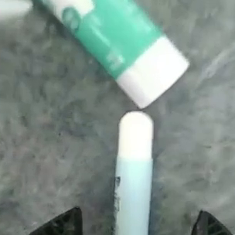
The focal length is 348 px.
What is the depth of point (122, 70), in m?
0.10
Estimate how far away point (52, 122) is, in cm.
12.1
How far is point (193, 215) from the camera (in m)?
0.13
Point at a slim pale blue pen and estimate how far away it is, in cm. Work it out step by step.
Pixel: (132, 203)
Endpoints: (113, 229), (147, 231)
Size in pixels = sqrt((147 - 113)^2 + (231 - 229)^2) = 34 px
Real size ≈ 1.2 cm
Depth = focal length * real size / size in pixels = 348 * 1.2 / 34 = 12.3 cm
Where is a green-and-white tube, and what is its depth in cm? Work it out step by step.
Pixel: (104, 25)
Endpoints: (84, 47), (133, 1)
Size in pixels = sqrt((133 - 84)^2 + (47 - 1)^2) = 67 px
Real size ≈ 2.0 cm
Depth = focal length * real size / size in pixels = 348 * 2.0 / 67 = 10.4 cm
